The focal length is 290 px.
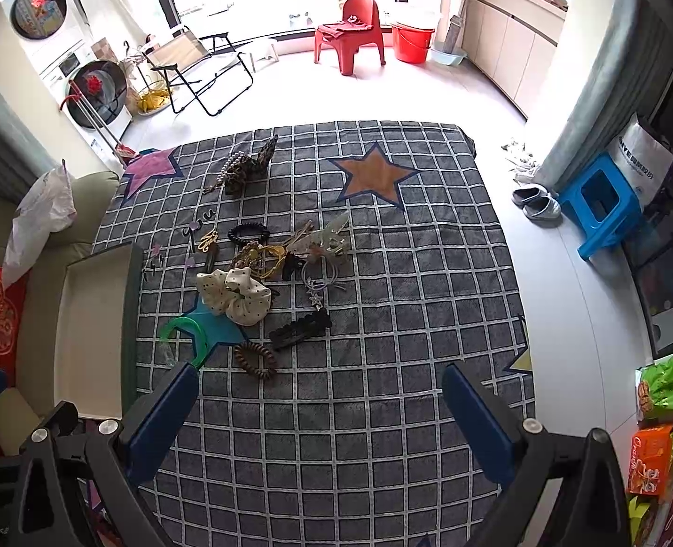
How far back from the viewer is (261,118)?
144.2 centimetres

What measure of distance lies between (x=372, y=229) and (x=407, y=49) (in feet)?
6.62

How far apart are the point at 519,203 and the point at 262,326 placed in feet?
4.25

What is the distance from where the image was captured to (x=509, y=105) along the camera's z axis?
1495mm

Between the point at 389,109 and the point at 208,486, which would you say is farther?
the point at 389,109

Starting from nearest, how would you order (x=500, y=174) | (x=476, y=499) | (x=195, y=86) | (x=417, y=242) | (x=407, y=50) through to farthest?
1. (x=476, y=499)
2. (x=417, y=242)
3. (x=500, y=174)
4. (x=195, y=86)
5. (x=407, y=50)

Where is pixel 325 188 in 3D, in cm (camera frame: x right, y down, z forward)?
(-1.7, -13.9, 45.9)

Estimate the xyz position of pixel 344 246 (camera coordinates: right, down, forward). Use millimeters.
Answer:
(11, -38, 409)

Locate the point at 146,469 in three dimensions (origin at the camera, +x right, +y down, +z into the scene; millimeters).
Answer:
(-58, 61, 60)

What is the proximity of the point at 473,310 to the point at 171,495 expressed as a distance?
50.2cm

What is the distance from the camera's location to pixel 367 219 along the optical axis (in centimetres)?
42.9

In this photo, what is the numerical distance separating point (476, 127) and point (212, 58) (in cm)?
175.2

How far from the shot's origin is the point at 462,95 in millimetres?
1515

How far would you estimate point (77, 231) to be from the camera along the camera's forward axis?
55.4cm

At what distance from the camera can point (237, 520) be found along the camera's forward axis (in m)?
0.26

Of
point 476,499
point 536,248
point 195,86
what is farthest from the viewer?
point 195,86

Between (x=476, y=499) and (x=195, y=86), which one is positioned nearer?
(x=476, y=499)

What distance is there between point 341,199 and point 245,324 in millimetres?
238

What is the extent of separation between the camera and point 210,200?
46.5 cm

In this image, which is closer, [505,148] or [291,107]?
[505,148]

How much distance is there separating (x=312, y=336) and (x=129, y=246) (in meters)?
0.35

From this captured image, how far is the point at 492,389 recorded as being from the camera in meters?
0.32

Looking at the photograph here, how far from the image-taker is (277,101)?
1515 mm
